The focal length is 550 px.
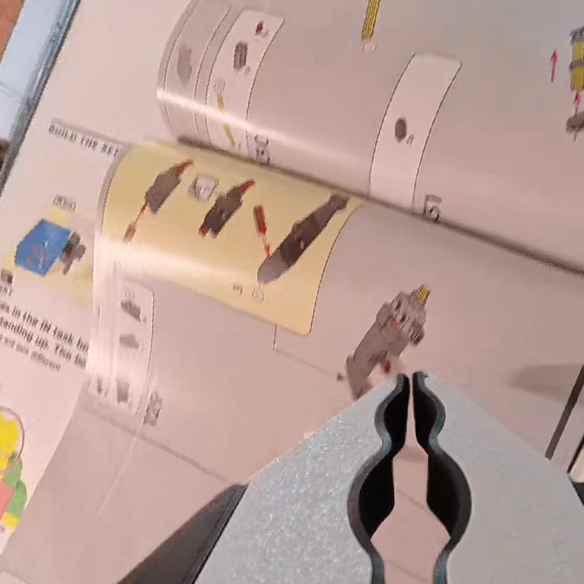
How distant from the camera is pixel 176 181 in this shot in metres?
0.226

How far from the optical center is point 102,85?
0.304m

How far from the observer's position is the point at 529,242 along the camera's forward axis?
17.1cm

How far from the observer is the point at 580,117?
16.8 cm

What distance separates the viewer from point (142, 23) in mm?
303

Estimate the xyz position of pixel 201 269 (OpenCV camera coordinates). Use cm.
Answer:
(-2.8, -0.3, 21.3)

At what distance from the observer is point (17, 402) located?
0.898 ft

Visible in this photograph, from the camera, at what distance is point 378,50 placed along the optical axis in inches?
8.39

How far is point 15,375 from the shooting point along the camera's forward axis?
10.99 inches

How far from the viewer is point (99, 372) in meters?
0.246
